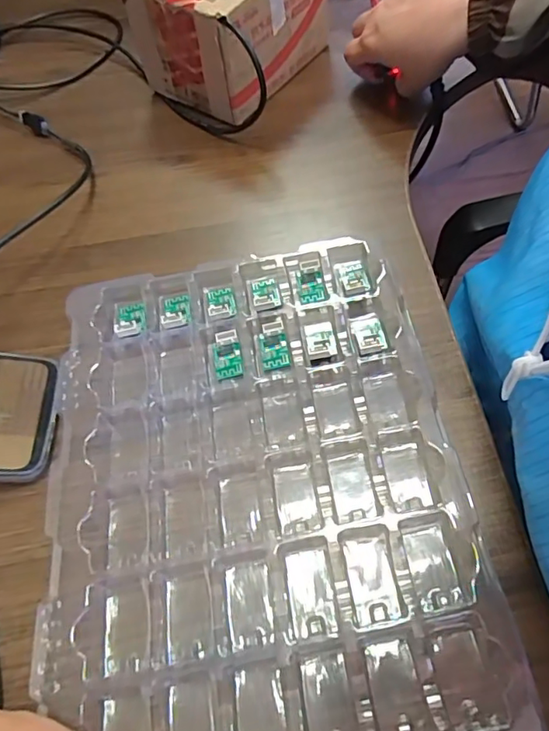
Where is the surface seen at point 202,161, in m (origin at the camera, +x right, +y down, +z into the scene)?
(-0.056, -0.172, 0.441)

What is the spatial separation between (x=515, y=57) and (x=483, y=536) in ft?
1.020

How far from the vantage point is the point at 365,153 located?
1.368 ft

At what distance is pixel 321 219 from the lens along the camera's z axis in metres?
0.391

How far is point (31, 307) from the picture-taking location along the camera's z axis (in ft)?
1.260

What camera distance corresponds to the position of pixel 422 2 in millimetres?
368

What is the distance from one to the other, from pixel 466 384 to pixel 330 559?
12.8 cm

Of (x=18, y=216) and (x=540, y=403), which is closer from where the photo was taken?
(x=540, y=403)

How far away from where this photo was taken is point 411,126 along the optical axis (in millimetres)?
432

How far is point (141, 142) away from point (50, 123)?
8.3 cm

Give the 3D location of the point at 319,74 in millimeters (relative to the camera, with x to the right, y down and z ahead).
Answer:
(44, -272, 481)

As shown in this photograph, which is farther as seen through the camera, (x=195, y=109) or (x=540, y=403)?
(x=195, y=109)

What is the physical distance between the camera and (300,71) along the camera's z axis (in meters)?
0.481

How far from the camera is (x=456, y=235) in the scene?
50.9 centimetres

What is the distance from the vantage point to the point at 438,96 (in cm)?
43.9

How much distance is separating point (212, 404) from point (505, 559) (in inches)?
6.91

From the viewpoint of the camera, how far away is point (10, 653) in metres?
0.276

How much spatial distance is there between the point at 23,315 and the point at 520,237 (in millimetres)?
319

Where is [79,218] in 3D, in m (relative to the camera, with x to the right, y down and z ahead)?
(-0.147, -0.117, 0.422)

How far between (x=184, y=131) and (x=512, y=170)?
117.3 cm
